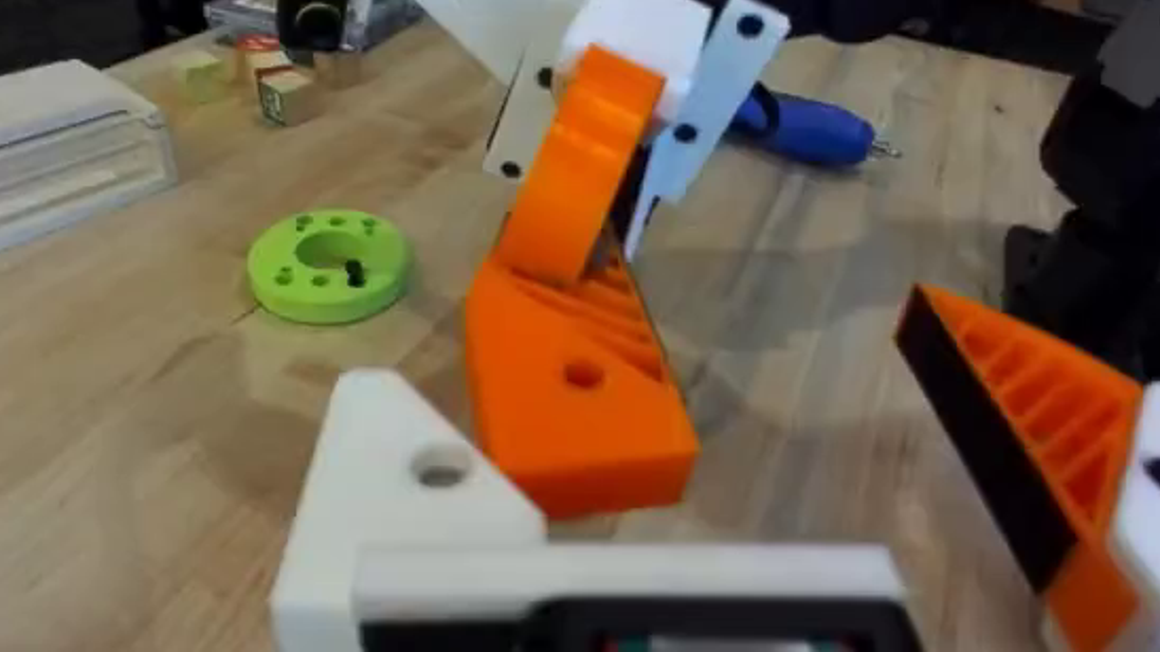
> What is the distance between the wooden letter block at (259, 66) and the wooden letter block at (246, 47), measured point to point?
0.04 m
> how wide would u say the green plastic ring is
0.09 m
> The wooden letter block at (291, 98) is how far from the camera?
0.58 m
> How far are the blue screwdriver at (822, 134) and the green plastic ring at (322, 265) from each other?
0.38 m
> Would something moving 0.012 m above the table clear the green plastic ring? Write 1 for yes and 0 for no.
0
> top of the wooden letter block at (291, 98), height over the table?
0.03 m
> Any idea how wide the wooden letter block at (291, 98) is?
0.04 m
